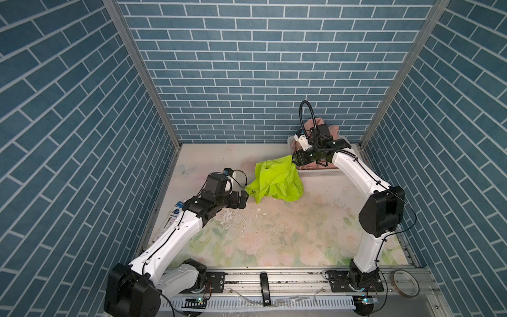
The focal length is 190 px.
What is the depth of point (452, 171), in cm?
68.5
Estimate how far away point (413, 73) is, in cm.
87.1
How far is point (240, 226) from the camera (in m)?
0.90
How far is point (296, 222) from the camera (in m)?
0.92
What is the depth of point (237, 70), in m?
0.93
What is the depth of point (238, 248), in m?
0.84
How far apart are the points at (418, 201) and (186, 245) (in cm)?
101.9
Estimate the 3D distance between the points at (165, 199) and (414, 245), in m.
1.20
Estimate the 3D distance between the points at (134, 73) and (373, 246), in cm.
116.2
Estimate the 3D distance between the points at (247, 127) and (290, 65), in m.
0.43
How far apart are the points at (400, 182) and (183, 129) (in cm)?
123.0
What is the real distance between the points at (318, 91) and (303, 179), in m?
0.47
